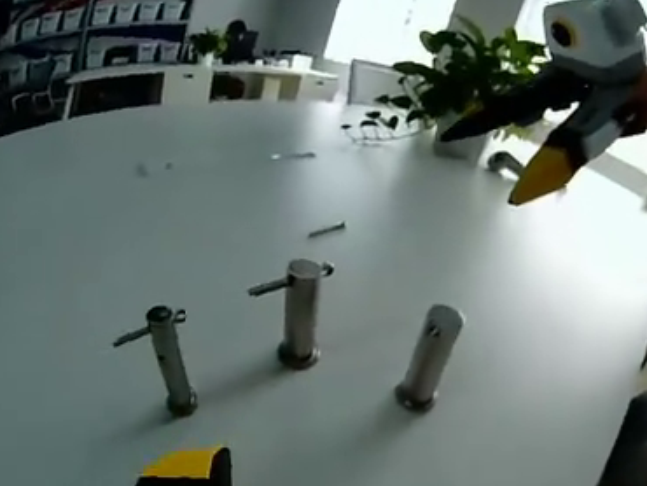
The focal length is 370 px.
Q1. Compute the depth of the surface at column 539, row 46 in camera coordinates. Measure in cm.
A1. 65.1 centimeters

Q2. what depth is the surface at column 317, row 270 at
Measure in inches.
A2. 7.9 inches

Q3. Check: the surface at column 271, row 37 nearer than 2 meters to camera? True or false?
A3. False

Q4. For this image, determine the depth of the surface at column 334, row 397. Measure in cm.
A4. 20.3 centimeters

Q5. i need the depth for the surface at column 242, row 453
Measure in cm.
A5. 16.5 centimeters

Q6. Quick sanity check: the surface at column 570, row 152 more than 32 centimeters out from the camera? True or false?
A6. False

